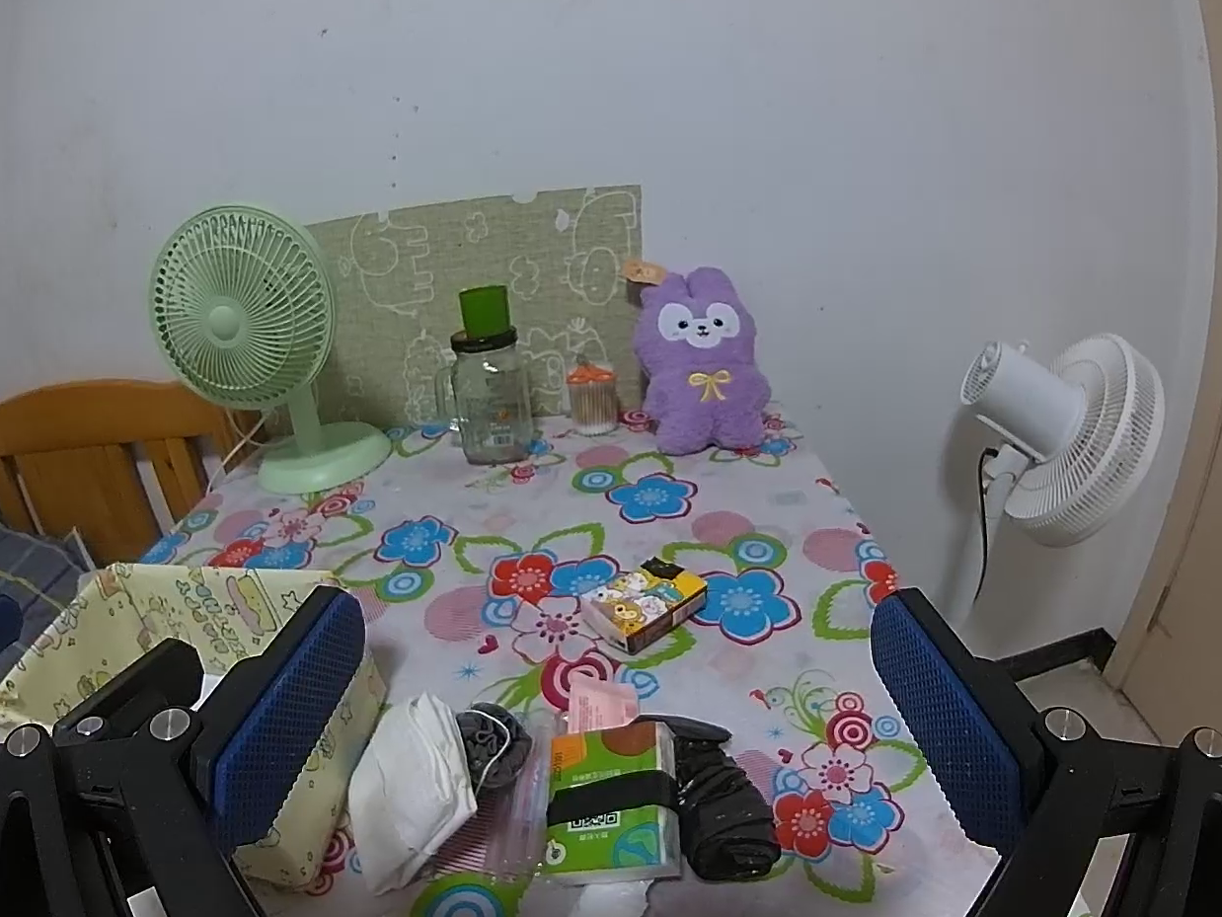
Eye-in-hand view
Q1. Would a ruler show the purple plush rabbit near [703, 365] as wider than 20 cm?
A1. No.

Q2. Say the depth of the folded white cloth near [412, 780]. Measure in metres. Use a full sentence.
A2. The camera is separated from the folded white cloth near [412, 780] by 0.217 m.

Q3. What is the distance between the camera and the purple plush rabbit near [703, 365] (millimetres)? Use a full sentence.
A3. The purple plush rabbit near [703, 365] is at a depth of 642 mm.

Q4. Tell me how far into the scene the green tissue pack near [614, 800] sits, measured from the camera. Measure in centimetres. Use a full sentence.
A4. From the lens, the green tissue pack near [614, 800] is about 22.0 cm away.

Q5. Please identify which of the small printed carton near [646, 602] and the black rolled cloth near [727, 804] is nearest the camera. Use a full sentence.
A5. Measured from the camera, the closer of the small printed carton near [646, 602] and the black rolled cloth near [727, 804] is the black rolled cloth.

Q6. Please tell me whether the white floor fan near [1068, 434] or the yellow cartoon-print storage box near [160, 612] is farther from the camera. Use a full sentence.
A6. Of the white floor fan near [1068, 434] and the yellow cartoon-print storage box near [160, 612], the one with the larger depth is the white floor fan.

